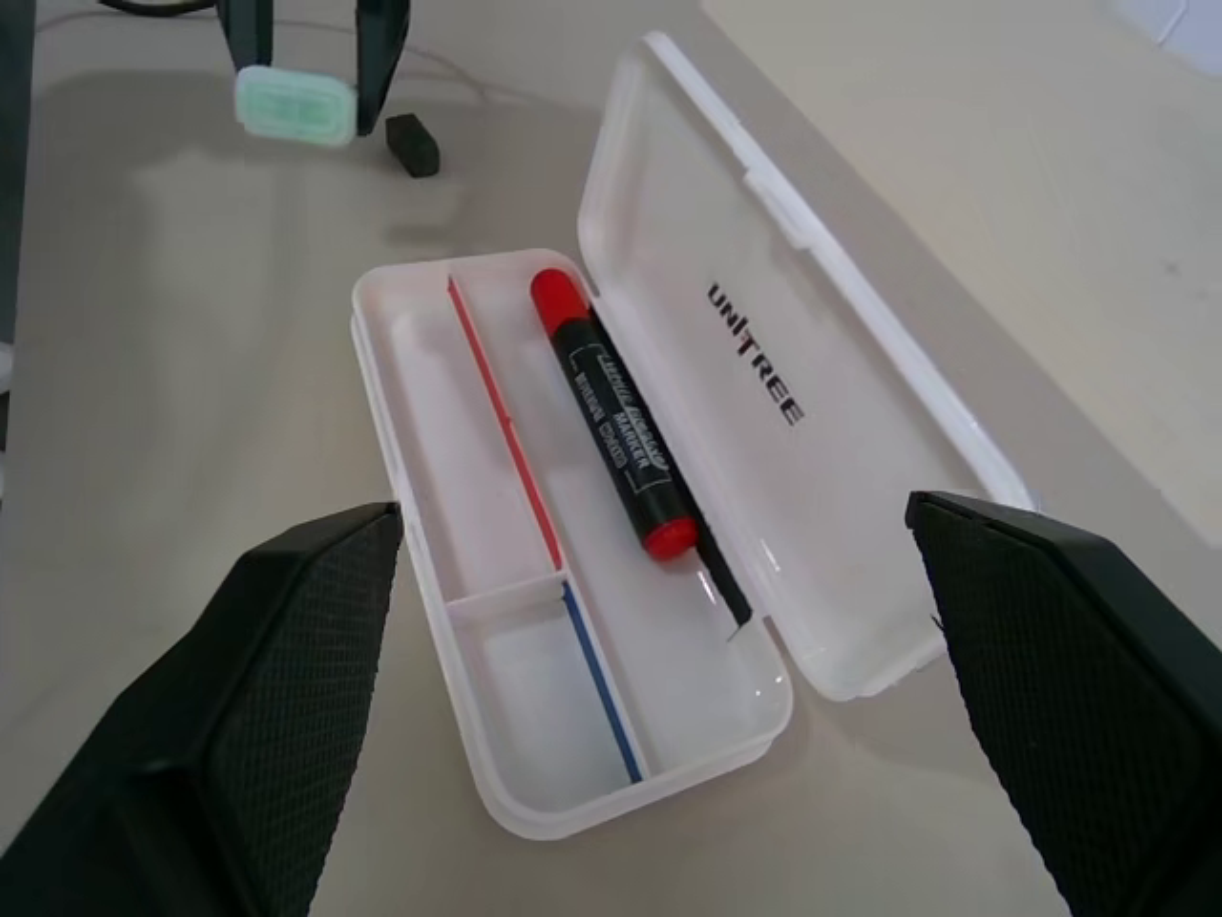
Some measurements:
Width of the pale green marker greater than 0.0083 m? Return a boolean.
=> True
